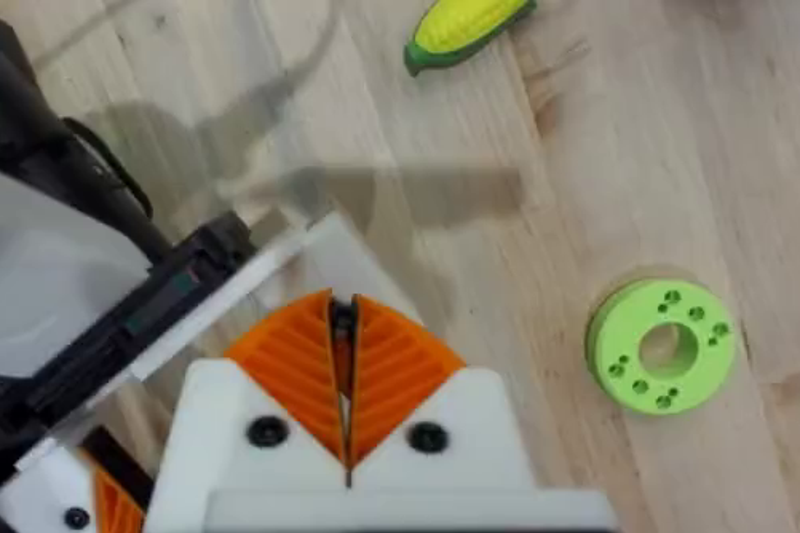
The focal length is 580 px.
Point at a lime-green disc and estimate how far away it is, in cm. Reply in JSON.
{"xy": [665, 388], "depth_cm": 37.3}
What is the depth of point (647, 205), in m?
0.375
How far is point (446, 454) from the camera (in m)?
0.117
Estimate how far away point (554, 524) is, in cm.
9.5
